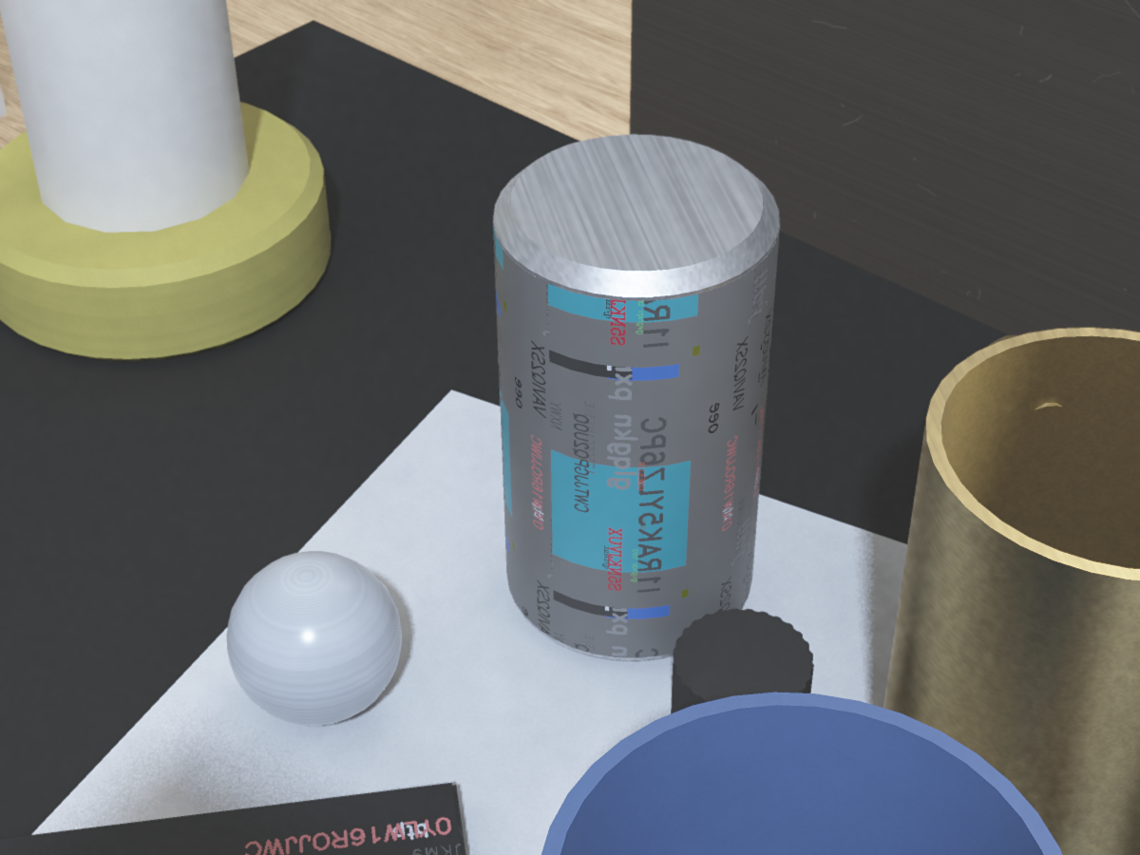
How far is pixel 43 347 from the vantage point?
59.1cm

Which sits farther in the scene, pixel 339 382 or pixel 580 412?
pixel 339 382

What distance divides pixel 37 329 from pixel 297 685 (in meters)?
0.20

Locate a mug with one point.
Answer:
[1020,604]

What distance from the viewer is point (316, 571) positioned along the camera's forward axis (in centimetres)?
44.7

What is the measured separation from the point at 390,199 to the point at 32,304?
13.8 centimetres

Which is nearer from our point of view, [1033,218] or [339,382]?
[339,382]

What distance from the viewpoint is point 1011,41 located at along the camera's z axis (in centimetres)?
80.0

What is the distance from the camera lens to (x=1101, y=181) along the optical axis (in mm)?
803

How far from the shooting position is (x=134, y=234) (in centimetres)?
57.7

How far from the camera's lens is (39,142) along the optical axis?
571 mm

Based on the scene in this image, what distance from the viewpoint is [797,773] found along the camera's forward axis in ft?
1.09

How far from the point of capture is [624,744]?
1.038ft

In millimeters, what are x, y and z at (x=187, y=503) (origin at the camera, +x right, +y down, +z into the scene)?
(-109, 22, 533)

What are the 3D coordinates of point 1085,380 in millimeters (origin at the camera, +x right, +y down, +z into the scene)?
(113, -10, 407)

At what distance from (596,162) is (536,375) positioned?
0.05 meters

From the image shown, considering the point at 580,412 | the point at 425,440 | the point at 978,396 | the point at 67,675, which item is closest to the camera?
the point at 978,396

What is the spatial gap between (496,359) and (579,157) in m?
0.15
